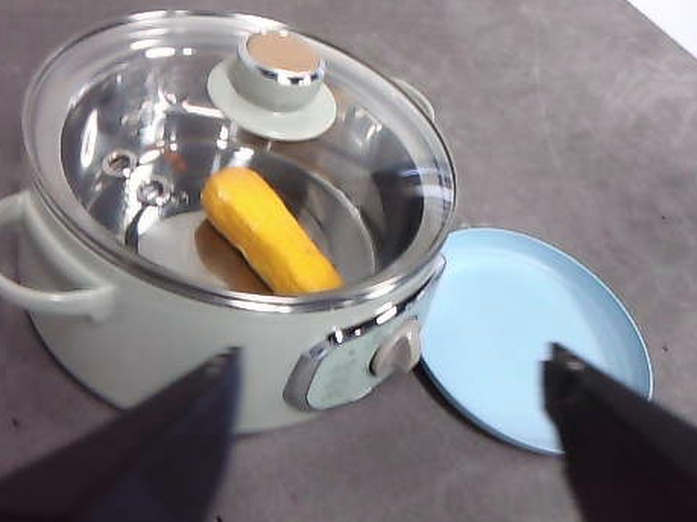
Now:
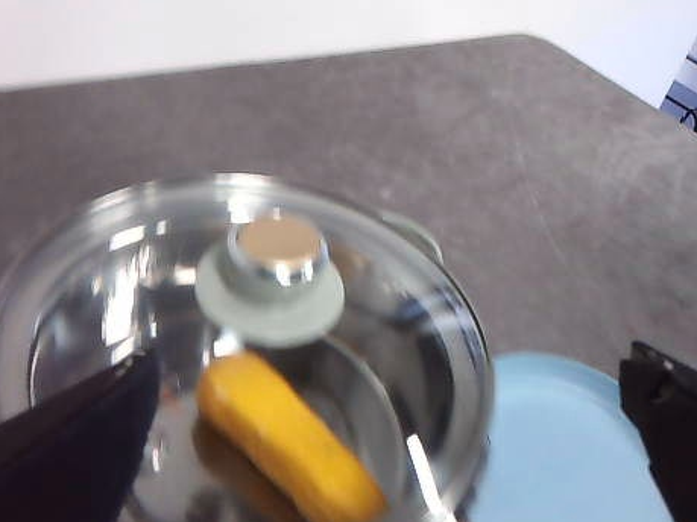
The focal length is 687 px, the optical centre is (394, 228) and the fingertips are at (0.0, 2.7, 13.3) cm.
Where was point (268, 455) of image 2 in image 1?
[257, 250]
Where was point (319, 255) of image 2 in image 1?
[318, 70]
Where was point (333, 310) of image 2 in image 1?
[324, 123]
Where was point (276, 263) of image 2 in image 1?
[279, 68]
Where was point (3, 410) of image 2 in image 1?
[40, 153]
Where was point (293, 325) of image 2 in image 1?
[288, 126]
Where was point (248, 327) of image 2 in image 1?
[248, 120]
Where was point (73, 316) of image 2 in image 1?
[105, 106]
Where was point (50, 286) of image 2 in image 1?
[89, 75]
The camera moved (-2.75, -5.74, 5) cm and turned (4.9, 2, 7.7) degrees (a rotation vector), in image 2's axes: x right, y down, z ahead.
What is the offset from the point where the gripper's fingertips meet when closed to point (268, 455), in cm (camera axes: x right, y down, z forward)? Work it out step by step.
Match in image 1: (257, 250)
Lens distortion: small
Without the rotation = (257, 250) rotated by (-4.9, -2, -7.7) degrees = (239, 329)
Parallax in y = 329 − 455 = -126 px
Pixels from centre = 329 − 228 = 101 px
Depth = (focal length × move down − pixels from centre × move ahead) ÷ parallax = (687 × (-5.74) − 101 × 5) ÷ (-126) = (-3943.38 − 505) ÷ (-126) = -4448.38 ÷ (-126) = 35.3 cm
Right of the camera = (x − centre x) × depth ÷ focal length = (268 − 394) × 35.3 ÷ 687 = -6.5 cm
Down from the camera = (y − centre y) × depth ÷ focal length = (455 − 228) × 35.3 ÷ 687 = 11.7 cm
From the fingertips = (right, down, depth) − fingertips = (-6.5, 11.7, 35.3) − (0.0, 2.7, 13.3) = (-6.5, 9.0, 22.0) cm
Would closing now pinch that exact spot? no
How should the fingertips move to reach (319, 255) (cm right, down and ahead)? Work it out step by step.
Match in image 1: (318, 70)
Lens distortion: small
Without the rotation = (318, 70) rotated by (-4.9, -2, -7.7) degrees = (279, 143)
Parallax in y = 143 − 255 = -112 px
Pixels from centre = 143 − 228 = -85 px
Depth = (focal length × move down − pixels from centre × move ahead) ÷ parallax = (687 × (-5.74) − (-85) × 5) ÷ (-112) = (-3943.38 − (-425)) ÷ (-112) = -3518.38 ÷ (-112) = 31.4 cm
Right of the camera = (x − centre x) × depth ÷ focal length = (319 − 394) × 31.4 ÷ 687 = -3.4 cm
Down from the camera = (y − centre y) × depth ÷ focal length = (255 − 228) × 31.4 ÷ 687 = 1.2 cm
From the fingertips = (right, down, depth) − fingertips = (-3.4, 1.2, 31.4) − (0.0, 2.7, 13.3) = (-3.4, -1.5, 18.1) cm
Would closing now pinch that exact spot? no
